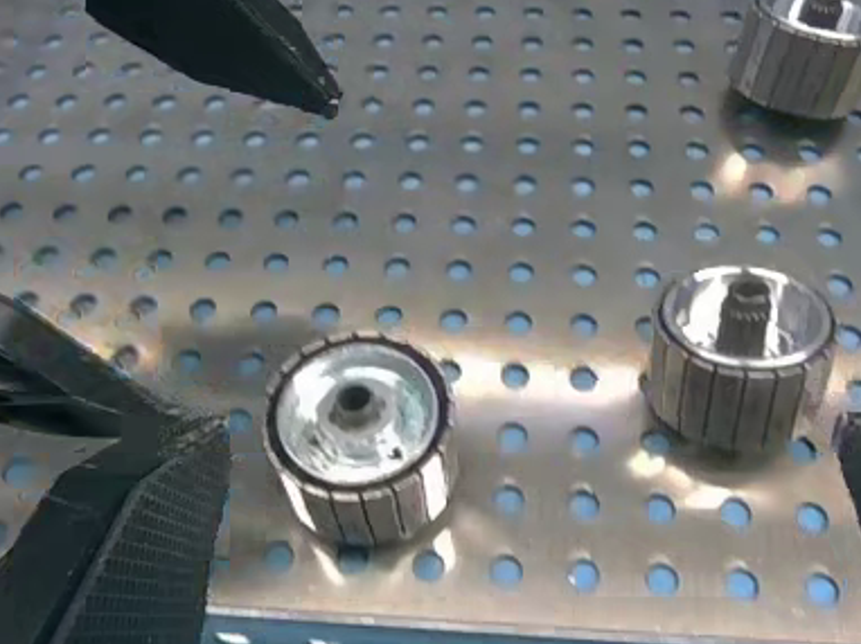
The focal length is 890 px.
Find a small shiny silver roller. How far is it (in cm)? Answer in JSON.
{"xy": [810, 46], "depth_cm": 22.7}
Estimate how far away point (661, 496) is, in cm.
18.7
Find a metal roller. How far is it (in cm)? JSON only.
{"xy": [359, 406], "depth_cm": 17.0}
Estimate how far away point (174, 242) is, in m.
0.234
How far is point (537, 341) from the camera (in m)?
0.211
